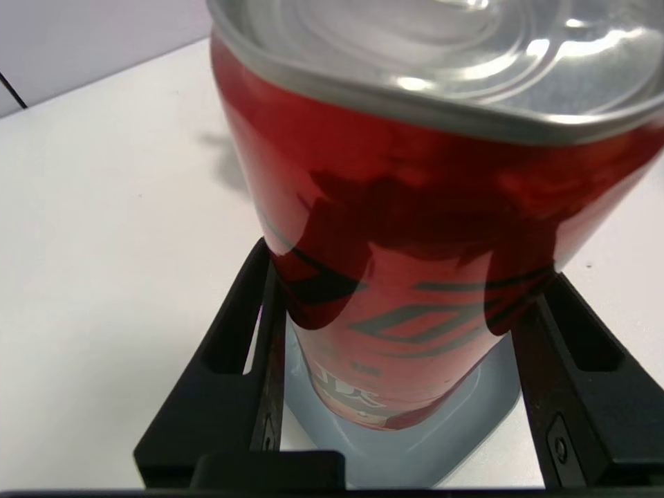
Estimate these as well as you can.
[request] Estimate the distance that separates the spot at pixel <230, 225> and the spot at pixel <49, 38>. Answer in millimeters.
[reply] Close to 213 mm.
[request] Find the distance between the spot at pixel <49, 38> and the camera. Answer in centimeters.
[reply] About 36.1 cm from the camera.
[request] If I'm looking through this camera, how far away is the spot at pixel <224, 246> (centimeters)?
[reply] Roughly 31.9 cm.
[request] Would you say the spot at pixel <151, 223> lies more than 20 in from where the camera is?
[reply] no
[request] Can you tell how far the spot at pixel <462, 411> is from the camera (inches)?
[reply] 9.9 in.
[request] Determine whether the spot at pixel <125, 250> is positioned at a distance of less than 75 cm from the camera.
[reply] yes
